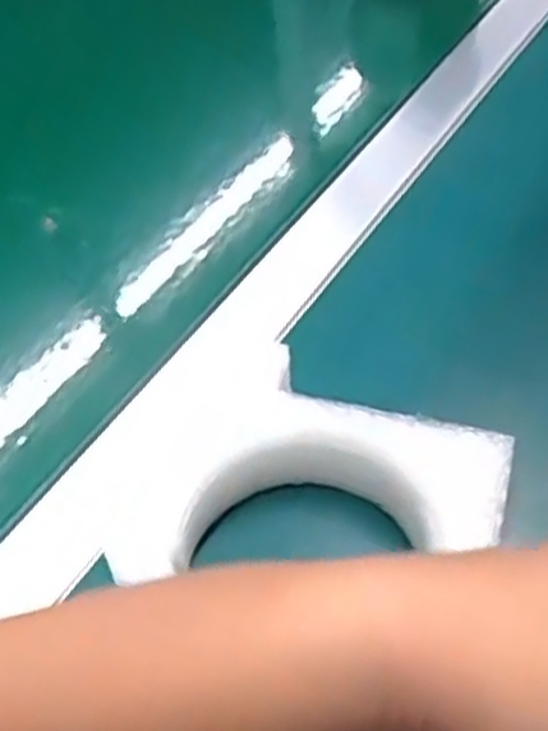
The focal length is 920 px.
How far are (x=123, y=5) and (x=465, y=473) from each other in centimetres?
118.1

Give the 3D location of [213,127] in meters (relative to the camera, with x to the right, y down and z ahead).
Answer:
(-0.099, -0.388, 1.529)

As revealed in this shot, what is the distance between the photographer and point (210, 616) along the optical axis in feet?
0.767

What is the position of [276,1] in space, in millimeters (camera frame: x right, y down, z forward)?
(3, -517, 1346)

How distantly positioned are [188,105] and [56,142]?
21.9 cm

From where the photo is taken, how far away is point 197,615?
0.771ft

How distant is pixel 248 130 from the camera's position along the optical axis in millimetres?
1522

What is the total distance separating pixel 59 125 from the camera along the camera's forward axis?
57.49 inches

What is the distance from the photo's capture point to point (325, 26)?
1.346 m

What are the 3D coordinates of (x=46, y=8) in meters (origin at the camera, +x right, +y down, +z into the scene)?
(-0.330, -0.516, 1.360)

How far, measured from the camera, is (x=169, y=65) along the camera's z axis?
1415 millimetres

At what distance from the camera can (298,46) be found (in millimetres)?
1391

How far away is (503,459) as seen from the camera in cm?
37.0

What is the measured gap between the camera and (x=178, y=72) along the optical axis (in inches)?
56.51
